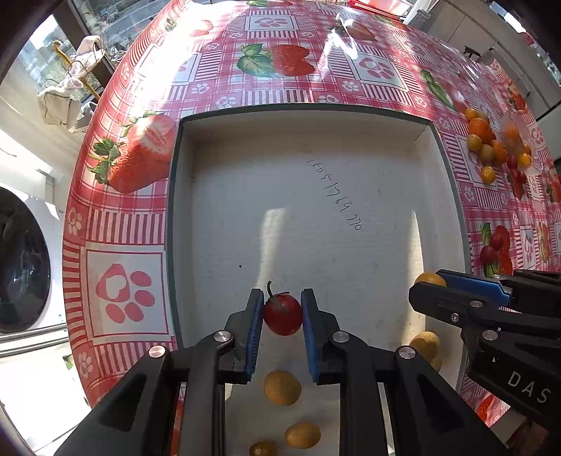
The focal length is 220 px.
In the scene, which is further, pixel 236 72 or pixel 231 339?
pixel 236 72

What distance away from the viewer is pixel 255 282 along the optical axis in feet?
0.475

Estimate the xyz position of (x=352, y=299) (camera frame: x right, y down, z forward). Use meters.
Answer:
(0.050, 0.043, 0.145)

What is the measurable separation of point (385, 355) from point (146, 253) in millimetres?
165

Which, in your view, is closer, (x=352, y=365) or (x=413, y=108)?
(x=352, y=365)

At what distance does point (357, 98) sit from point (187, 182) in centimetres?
18.5

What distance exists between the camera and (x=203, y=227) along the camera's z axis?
0.487 ft

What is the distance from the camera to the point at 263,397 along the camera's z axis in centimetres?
13.3

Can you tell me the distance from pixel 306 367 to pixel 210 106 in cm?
23.8

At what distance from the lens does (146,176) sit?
0.487ft

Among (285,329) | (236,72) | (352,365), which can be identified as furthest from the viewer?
(236,72)

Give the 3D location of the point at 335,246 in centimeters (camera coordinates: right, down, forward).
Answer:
(3.8, 0.5, 15.0)

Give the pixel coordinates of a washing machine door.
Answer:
(21, 260)

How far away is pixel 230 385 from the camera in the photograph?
0.133 m

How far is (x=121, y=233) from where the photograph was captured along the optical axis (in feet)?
0.435

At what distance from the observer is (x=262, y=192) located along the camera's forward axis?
15.4 centimetres

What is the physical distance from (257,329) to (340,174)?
12.5 centimetres

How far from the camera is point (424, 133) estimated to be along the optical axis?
0.146 meters

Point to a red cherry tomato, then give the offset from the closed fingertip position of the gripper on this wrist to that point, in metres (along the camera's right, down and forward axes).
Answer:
(283, 314), offset (0.001, 0.006, -0.019)

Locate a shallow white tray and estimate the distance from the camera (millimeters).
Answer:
[316,210], 153 millimeters
